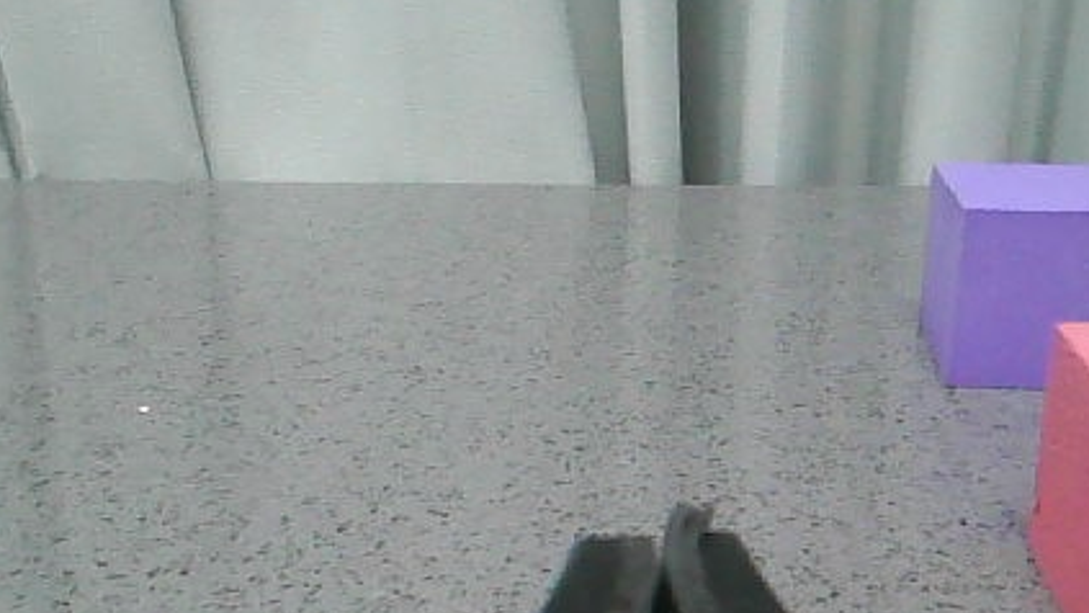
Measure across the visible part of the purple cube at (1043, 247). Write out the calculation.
Physical size ≈ 7.7 cm
Opposite edges: (1041, 388), (1045, 166)
Apparent size = √((1045 − 1041)² + (388 − 166)²) = 222 px
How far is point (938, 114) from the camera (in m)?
0.648
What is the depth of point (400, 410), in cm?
38.8
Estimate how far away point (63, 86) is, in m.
0.628
